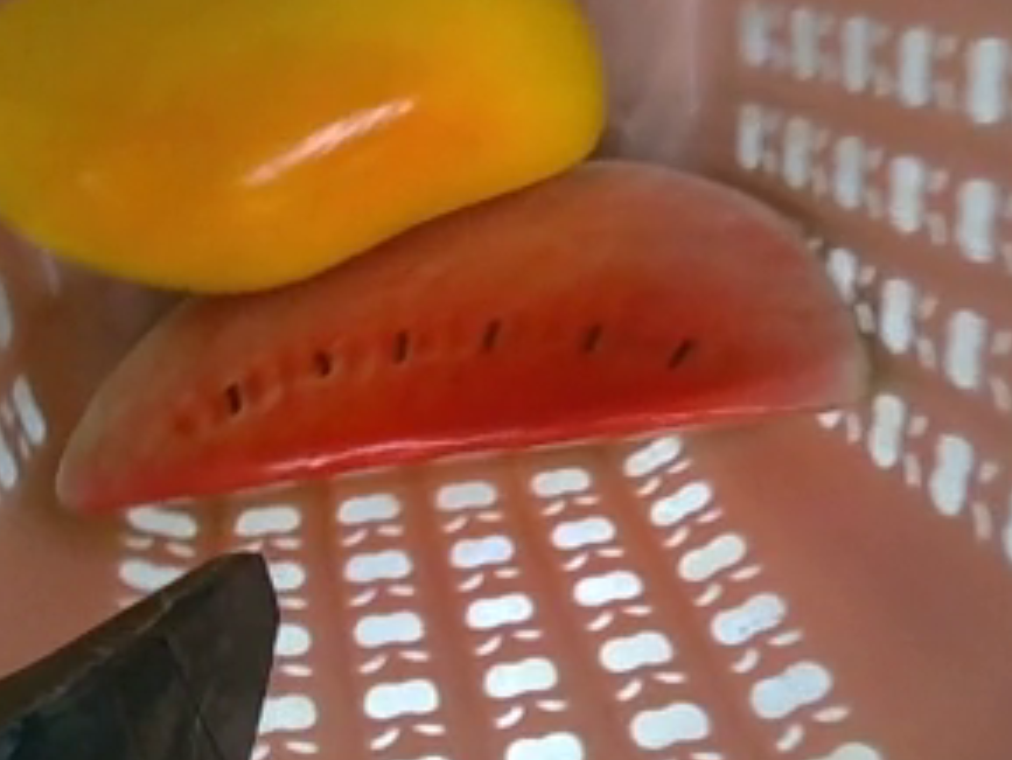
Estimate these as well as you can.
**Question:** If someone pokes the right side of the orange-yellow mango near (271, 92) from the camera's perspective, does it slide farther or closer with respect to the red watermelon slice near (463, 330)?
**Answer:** farther

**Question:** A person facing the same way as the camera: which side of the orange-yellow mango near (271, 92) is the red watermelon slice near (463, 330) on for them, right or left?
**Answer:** right

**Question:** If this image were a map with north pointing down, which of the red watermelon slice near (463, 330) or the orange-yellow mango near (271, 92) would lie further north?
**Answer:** the red watermelon slice

